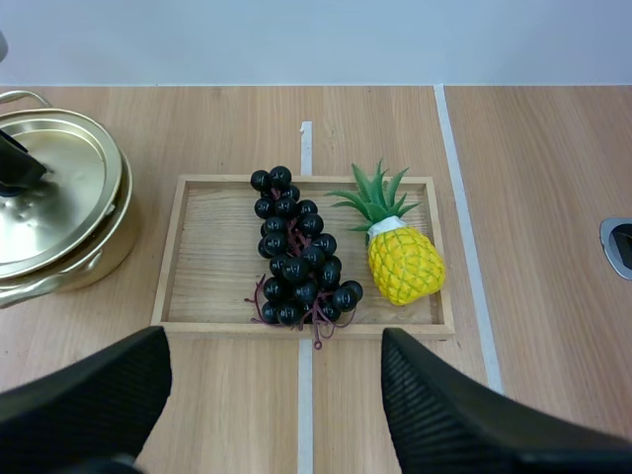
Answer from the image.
How far apart are the shallow wooden tray at (170, 259) and the yellow toy pineapple at (404, 261) in real space, point to point? Answer in a sentence.
I get 21.2cm.
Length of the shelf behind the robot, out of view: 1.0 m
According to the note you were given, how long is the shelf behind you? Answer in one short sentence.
The shelf behind me is 1.0 m long.
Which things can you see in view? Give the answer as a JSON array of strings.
["wooden tray", "bunch of dark grapes", "toy pineapple", "metal pot with lid", "wooden table", "black gripper fingers"]
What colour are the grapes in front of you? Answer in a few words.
Very dark purple, nearly black
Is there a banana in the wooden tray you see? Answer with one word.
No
If I'm looking through this camera, how far away is the yellow toy pineapple at (404, 261)? Tell me briefly.
Roughly 31.1cm.
